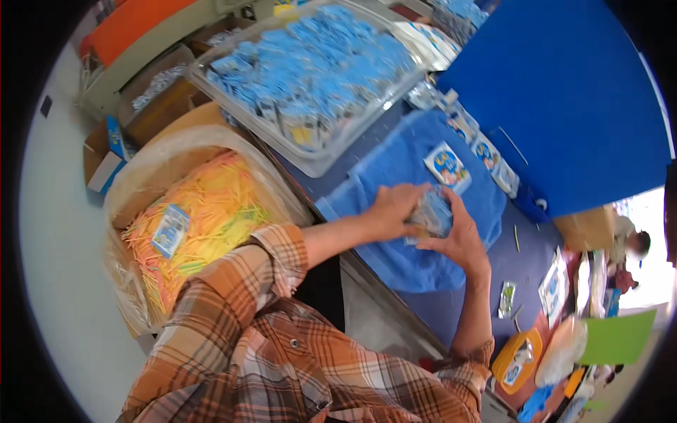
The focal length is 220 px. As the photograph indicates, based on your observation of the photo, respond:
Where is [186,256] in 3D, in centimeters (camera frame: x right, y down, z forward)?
(-34.2, 8.7, 34.7)

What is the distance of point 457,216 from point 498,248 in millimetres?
293

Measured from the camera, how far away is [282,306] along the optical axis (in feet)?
1.120

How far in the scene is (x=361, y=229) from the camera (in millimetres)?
315

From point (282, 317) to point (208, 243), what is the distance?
0.813 ft

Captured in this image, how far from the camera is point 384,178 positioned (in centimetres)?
42.6

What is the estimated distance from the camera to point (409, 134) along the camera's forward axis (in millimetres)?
443

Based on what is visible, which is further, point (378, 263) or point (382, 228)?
point (378, 263)

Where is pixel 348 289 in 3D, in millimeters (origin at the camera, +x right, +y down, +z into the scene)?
(-20, 345, 952)

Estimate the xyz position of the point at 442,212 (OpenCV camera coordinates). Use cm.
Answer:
(14.6, -0.2, 33.2)

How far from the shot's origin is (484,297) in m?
0.292

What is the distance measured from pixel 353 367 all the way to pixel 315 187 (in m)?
0.304

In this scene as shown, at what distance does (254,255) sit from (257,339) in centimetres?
9.9

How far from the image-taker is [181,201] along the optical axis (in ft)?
1.200

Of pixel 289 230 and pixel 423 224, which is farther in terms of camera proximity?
pixel 423 224

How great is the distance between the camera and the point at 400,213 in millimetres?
350

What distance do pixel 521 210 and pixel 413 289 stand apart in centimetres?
43.9

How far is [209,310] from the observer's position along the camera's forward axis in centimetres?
15.8

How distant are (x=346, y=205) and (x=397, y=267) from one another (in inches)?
5.81

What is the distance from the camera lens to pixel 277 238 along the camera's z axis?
0.253m
